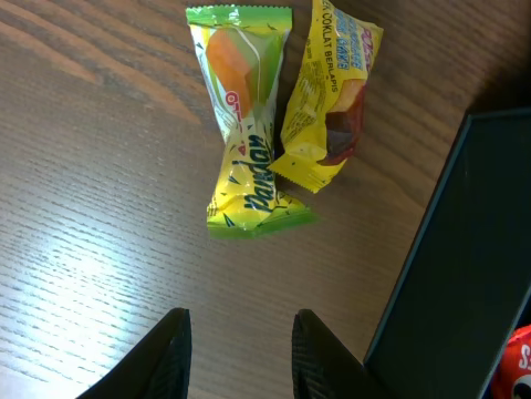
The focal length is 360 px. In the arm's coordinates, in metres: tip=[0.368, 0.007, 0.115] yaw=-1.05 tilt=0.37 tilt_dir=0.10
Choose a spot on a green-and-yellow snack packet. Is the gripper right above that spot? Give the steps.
Green-and-yellow snack packet: pixel (240, 33)
Where the gripper would land: (205, 230)
Offset right in the picture ≈ 0.017 m
Offset up in the picture ≈ 0.108 m
Picture right, in the arm's axes = (cos(yaw), sin(yaw)) = (cos(-1.05), sin(-1.05)) = (0.498, -0.867)
Picture up, in the arm's axes = (-sin(yaw), cos(yaw)) = (0.867, 0.498)
Move = offset right × picture right + offset up × picture up = 0.017 × (0.498, -0.867) + 0.108 × (0.867, 0.498) = (0.102, 0.039) m
Target = tip + move = (0.368, 0.007) + (0.102, 0.039) = (0.470, 0.046) m
Length of the move = √(0.102² + 0.039²) = 0.109 m
Lined up (within 0.02 m)? 0.109 ≥ 0.02, so no
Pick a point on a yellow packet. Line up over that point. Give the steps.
Yellow packet: pixel (321, 131)
Where the gripper would land: (205, 230)
Offset right in the picture ≈ 0.058 m
Offset up in the picture ≈ 0.058 m
Picture right, in the arm's axes = (cos(yaw), sin(yaw)) = (cos(-1.05), sin(-1.05)) = (0.498, -0.867)
Picture up, in the arm's axes = (-sin(yaw), cos(yaw)) = (0.867, 0.498)
Move = offset right × picture right + offset up × picture up = 0.058 × (0.498, -0.867) + 0.058 × (0.867, 0.498) = (0.079, -0.021) m
Target = tip + move = (0.368, 0.007) + (0.079, -0.021) = (0.447, -0.014) m
Length of the move = √(0.079² + (-0.021)²) = 0.082 m
Already lined up (within 0.02 m)? 0.082 ≥ 0.02, so no
